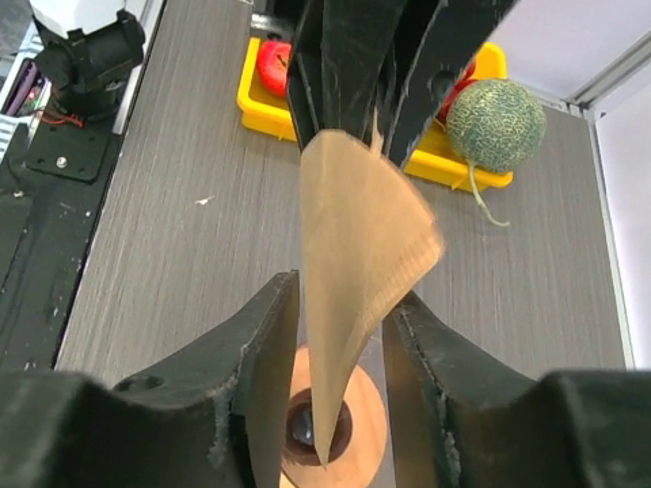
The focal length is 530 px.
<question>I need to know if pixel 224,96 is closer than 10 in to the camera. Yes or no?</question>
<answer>No.</answer>
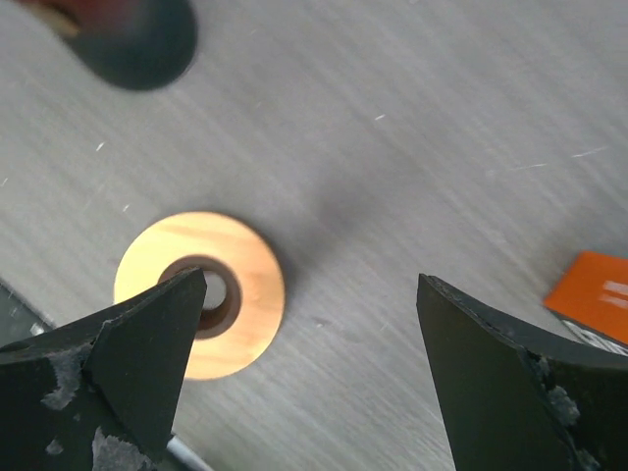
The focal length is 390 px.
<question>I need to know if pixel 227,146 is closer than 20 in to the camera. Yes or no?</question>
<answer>Yes.</answer>
